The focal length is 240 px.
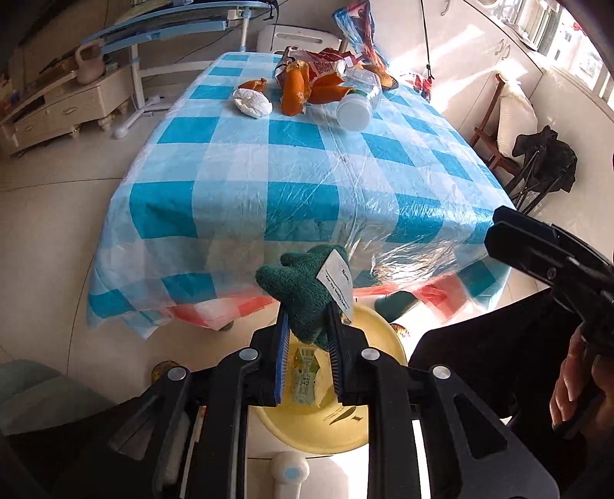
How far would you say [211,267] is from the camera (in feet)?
0.707

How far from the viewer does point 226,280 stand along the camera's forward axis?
239 millimetres

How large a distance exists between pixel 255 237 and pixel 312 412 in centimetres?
41.4

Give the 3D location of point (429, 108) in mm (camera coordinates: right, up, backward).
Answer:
(275, 314, -405)

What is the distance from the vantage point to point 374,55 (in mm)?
715

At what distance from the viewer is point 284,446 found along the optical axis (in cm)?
37.8

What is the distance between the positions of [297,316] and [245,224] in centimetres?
8.9

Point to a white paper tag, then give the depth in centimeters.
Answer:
(338, 282), 13.1 centimeters

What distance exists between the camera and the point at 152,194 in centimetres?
14.7

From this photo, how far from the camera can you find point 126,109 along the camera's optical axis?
2.896ft

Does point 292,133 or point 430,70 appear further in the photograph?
point 430,70

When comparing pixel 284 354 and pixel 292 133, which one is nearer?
pixel 284 354

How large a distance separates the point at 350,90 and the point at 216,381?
281 millimetres

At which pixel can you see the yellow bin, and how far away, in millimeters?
[380, 330], 320 millimeters

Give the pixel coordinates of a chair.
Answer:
(510, 115)

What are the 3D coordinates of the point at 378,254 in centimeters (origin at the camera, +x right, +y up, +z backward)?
(7.2, -0.5, -22.7)

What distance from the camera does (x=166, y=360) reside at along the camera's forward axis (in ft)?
1.397

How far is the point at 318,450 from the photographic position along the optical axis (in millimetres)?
204

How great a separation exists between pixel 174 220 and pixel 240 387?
0.468 ft
